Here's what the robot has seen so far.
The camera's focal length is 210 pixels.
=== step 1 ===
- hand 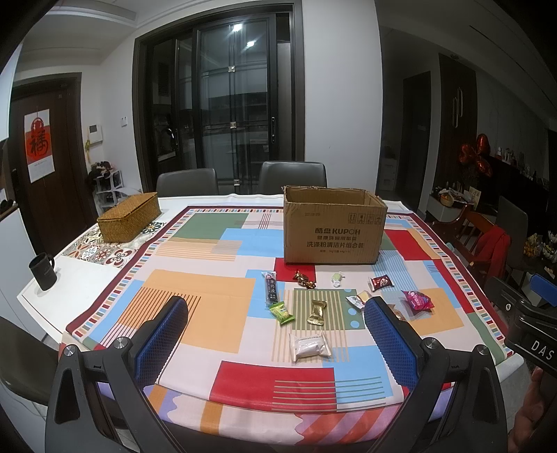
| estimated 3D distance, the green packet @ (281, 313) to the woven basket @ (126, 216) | 23.6in |
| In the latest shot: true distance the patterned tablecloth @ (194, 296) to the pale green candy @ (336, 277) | 12.1in |
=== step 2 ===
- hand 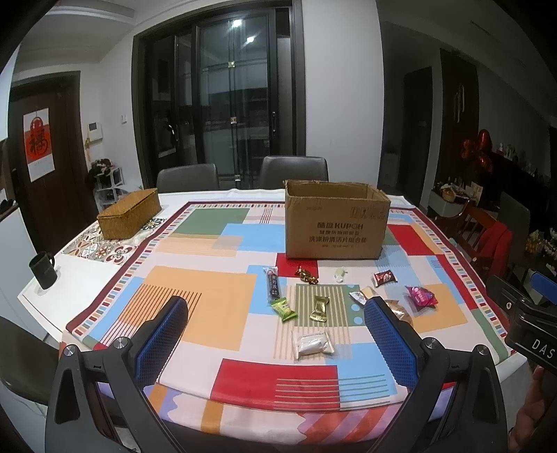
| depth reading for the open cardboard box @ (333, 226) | 17.8in |
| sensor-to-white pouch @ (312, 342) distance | 11.3in |
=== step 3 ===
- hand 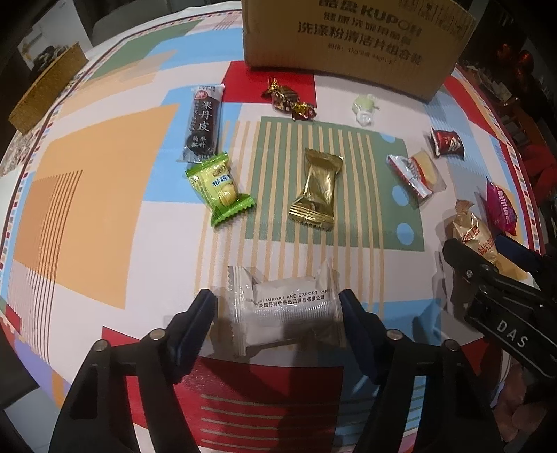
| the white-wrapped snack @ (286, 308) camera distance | 3.9in |
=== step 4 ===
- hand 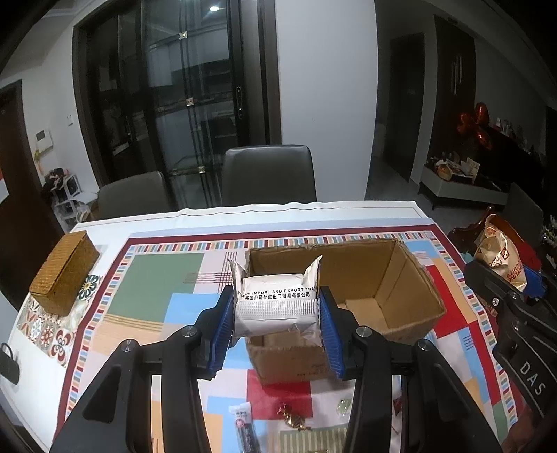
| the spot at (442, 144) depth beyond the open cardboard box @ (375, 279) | 55.1in |
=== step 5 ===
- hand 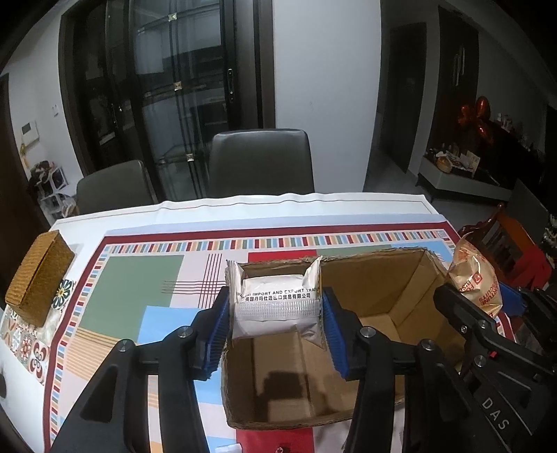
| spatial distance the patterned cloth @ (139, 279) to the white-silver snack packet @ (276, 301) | 15.4in |
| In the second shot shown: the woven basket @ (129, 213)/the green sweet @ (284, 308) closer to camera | the green sweet |
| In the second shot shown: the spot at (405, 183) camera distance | 120.5in |
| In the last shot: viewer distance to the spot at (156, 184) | 56.6in |
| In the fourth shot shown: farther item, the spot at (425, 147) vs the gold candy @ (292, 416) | the spot at (425, 147) |
